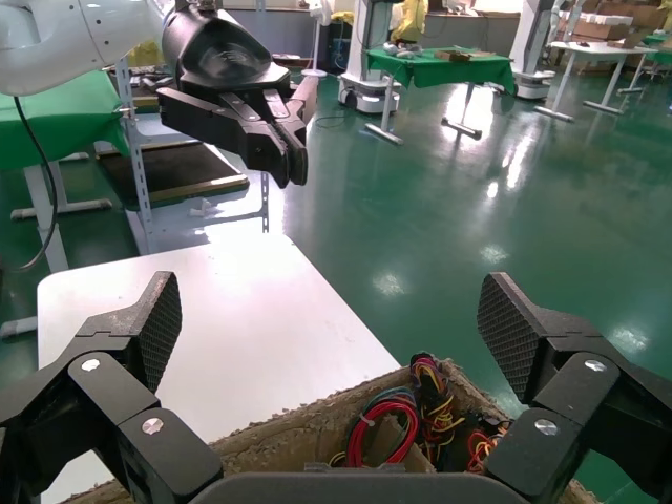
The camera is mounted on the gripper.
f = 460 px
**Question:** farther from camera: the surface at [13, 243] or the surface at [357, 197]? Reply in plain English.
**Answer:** Probably the surface at [357, 197].

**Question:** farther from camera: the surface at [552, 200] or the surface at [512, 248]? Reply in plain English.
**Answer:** Probably the surface at [552, 200].

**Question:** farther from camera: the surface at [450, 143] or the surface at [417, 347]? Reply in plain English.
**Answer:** Probably the surface at [450, 143].

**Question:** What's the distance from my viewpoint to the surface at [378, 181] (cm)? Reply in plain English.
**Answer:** Roughly 310 cm.

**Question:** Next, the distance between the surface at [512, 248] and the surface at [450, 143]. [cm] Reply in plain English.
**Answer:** Just about 154 cm.

